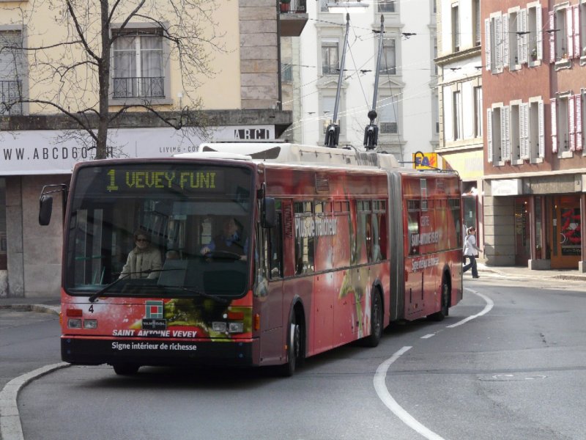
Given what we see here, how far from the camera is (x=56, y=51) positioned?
3186cm

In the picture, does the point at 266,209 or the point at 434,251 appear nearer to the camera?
the point at 266,209

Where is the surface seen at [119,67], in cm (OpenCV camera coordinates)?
(-414, -364, 3200)

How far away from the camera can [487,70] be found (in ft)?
181

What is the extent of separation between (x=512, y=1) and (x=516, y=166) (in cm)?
641

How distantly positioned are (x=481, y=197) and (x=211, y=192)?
42.8 m

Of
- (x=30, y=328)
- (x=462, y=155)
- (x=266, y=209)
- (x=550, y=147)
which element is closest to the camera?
(x=266, y=209)

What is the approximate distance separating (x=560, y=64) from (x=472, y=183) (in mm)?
10595

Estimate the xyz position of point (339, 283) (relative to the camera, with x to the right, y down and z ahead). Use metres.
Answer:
(0.63, 0.85, 18.12)

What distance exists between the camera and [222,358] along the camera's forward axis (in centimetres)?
1419

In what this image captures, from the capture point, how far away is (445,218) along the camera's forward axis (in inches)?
1033

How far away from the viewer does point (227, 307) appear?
14.2m

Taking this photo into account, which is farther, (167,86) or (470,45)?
(470,45)

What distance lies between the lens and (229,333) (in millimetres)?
14180

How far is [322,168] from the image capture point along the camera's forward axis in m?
17.6

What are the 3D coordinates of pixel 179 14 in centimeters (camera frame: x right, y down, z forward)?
(-266, -479, 3134)

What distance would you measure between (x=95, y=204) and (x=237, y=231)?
1666 mm

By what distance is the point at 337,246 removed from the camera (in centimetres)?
1808

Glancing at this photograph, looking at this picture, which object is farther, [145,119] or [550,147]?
[550,147]

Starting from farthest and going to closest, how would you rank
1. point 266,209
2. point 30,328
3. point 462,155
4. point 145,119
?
point 462,155
point 145,119
point 30,328
point 266,209

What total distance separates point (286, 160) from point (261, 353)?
3351mm

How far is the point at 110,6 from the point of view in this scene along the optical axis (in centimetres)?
3166

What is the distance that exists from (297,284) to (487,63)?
40.4 meters
